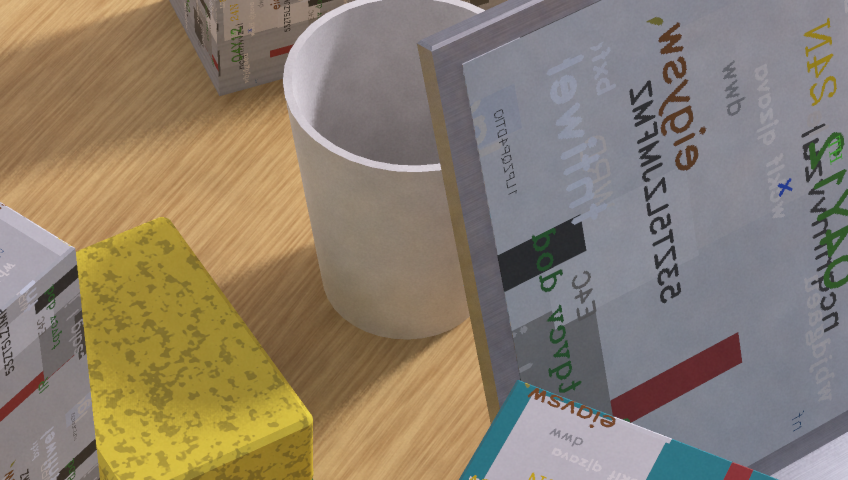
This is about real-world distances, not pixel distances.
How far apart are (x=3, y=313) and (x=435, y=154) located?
11.25 inches

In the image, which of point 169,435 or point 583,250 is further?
point 169,435

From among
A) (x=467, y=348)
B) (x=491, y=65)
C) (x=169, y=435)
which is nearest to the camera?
(x=491, y=65)

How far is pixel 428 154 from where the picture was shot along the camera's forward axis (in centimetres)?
98.7

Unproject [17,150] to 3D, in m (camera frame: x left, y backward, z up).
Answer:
(0.156, -1.029, 0.034)

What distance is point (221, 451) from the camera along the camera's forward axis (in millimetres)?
883

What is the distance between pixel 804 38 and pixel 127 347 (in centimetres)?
25.0

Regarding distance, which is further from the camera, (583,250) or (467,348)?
(467,348)

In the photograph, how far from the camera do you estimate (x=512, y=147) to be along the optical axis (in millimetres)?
803

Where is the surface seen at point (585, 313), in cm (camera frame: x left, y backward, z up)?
(-5.1, -84.4, -2.3)

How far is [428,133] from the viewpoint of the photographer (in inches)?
38.61

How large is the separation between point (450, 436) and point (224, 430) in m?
0.092

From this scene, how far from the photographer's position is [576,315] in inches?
33.14

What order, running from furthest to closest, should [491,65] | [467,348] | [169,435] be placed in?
[467,348] → [169,435] → [491,65]

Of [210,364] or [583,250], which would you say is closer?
[583,250]

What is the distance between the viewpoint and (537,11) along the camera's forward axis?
2.592 ft

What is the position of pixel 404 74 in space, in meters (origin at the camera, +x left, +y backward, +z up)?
(0.007, -0.965, 0.059)

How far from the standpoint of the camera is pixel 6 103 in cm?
104.6

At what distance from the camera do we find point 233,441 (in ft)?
2.908

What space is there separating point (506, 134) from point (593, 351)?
0.293 ft

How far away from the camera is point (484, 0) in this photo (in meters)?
1.073

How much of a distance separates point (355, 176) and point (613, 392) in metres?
0.114

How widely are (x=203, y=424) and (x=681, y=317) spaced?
16.2 cm
